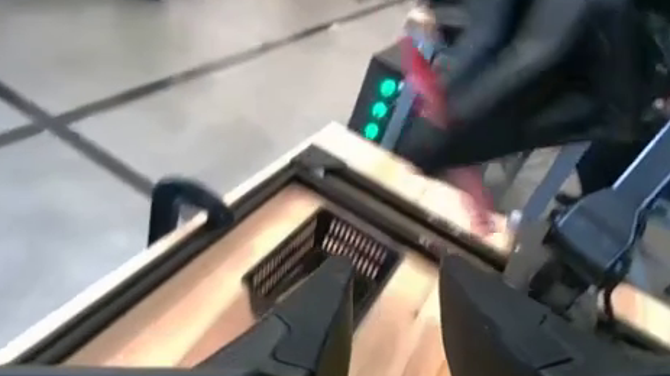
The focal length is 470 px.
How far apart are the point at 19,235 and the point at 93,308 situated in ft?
4.333

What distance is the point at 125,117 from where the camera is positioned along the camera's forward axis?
2.120m

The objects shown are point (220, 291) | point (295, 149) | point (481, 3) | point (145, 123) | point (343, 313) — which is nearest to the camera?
point (343, 313)

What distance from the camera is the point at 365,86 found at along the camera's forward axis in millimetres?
2227

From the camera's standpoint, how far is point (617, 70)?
5.78 inches

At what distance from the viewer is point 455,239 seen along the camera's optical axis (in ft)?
2.073

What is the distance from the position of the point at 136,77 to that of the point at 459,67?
2535 millimetres

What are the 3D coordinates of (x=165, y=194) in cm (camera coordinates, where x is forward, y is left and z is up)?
(53.7, 19.0, -0.7)

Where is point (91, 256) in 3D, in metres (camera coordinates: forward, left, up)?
(1.496, 0.760, -0.216)

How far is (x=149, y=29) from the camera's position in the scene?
9.421 ft

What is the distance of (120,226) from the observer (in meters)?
1.627

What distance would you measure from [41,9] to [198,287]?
114.06 inches

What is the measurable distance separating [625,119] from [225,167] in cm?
196.1

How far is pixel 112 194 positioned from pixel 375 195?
4.527ft

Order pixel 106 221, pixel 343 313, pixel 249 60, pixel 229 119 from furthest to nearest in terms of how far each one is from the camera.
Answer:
pixel 249 60 → pixel 229 119 → pixel 106 221 → pixel 343 313

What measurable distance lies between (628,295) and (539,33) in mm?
642

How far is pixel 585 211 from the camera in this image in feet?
1.591

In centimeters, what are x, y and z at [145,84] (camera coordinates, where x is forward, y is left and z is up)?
(237.9, 93.9, 51.4)

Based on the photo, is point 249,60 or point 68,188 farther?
point 249,60

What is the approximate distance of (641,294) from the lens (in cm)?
66.2

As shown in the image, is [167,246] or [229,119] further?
[229,119]

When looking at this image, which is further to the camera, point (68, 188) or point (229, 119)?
point (229, 119)

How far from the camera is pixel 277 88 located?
2.709 metres
